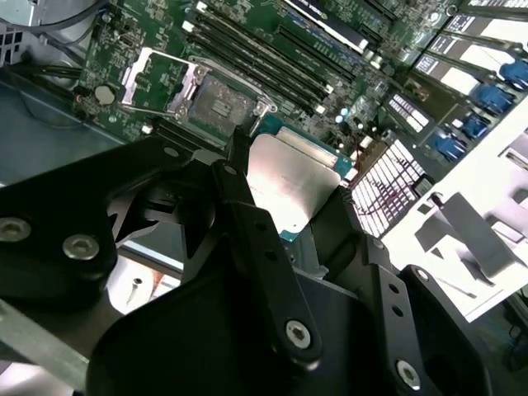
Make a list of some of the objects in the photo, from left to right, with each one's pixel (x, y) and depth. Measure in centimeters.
- black cable: [68, 22]; 26.5 cm
- black cable: [68, 73]; 34.7 cm
- black cable: [77, 58]; 34.3 cm
- green motherboard: [324, 70]; 32.6 cm

